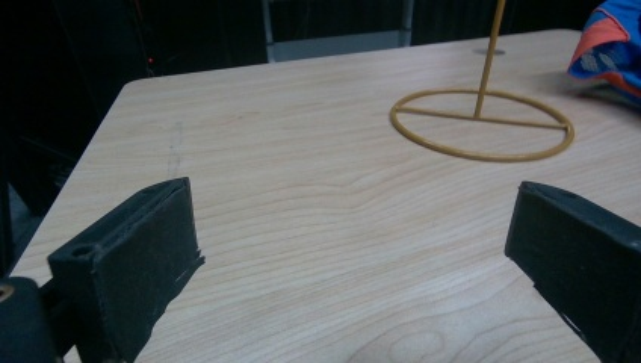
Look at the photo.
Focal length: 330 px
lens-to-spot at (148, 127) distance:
13.2 inches
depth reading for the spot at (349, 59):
20.6 inches
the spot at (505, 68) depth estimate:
17.8 inches
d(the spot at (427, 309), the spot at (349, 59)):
17.8 inches
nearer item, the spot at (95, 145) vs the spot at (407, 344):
the spot at (407, 344)
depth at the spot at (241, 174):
10.0 inches
